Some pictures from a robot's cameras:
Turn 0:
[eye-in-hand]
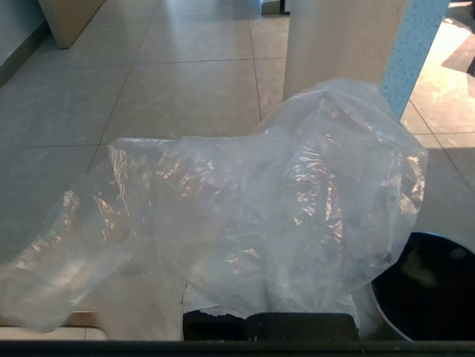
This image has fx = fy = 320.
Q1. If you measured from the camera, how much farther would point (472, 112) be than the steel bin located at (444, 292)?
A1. around 0.69 m

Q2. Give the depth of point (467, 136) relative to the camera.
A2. around 1.19 m

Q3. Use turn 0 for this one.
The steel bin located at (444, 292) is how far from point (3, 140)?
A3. around 1.46 m

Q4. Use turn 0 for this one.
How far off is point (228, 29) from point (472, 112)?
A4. around 1.27 m

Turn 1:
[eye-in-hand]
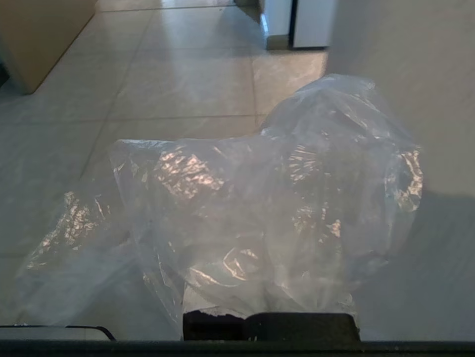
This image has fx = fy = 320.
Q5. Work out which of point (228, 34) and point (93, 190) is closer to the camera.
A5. point (93, 190)

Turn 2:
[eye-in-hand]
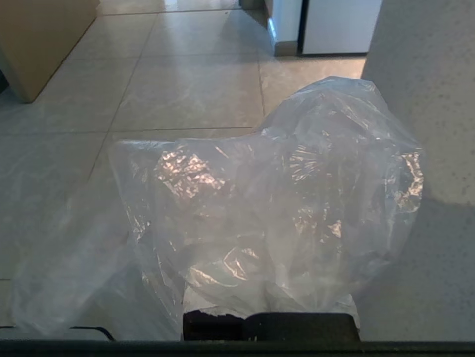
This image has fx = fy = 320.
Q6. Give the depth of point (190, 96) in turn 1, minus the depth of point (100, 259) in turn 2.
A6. 0.54 m

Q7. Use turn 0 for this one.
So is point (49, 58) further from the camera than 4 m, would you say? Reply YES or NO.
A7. NO

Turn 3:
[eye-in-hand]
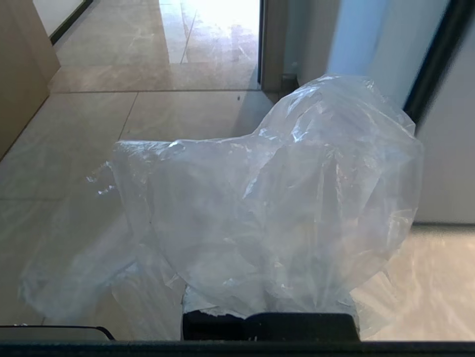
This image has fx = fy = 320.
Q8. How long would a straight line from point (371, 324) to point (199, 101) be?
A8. around 1.01 m

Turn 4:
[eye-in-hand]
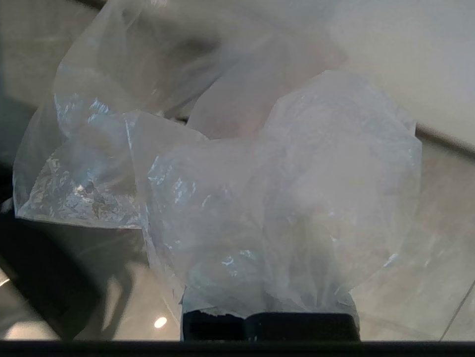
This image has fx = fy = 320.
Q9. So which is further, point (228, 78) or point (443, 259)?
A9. point (443, 259)

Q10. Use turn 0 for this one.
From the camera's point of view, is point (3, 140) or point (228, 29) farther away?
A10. point (228, 29)

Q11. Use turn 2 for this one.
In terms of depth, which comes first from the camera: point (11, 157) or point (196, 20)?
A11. point (11, 157)

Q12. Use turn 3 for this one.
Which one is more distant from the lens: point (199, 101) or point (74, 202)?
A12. point (199, 101)

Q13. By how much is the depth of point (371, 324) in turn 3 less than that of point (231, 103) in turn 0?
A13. 0.59 m

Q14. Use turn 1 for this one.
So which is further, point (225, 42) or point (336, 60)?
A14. point (225, 42)

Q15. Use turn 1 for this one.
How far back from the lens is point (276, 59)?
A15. around 1.60 m

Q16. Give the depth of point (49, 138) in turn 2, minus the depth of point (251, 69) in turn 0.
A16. -0.31 m

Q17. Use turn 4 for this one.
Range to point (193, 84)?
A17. around 0.53 m

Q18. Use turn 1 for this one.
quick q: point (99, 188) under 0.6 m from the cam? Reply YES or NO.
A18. NO

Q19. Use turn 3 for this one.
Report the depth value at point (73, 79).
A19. around 1.48 m

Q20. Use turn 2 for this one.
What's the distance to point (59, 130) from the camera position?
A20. around 1.23 m

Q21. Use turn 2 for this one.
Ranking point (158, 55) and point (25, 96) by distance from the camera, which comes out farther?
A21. point (158, 55)

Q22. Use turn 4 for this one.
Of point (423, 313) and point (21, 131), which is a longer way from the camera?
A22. point (423, 313)

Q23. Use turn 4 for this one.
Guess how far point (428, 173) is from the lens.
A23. around 0.59 m

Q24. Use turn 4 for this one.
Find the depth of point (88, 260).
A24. around 0.57 m

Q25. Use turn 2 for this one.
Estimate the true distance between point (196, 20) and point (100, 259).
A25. around 1.64 m

